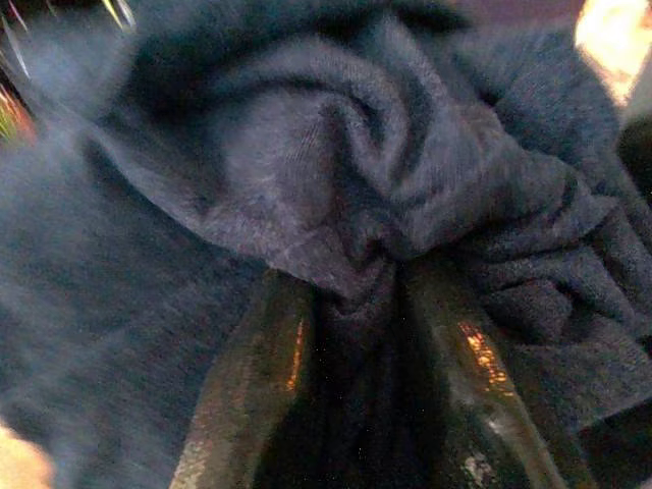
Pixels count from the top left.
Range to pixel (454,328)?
6.2 centimeters
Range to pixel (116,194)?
9.1 centimeters
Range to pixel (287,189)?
7.5 centimeters
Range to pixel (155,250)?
8.9 centimeters
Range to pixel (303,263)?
7.0 centimeters
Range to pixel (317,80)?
8.0 centimeters
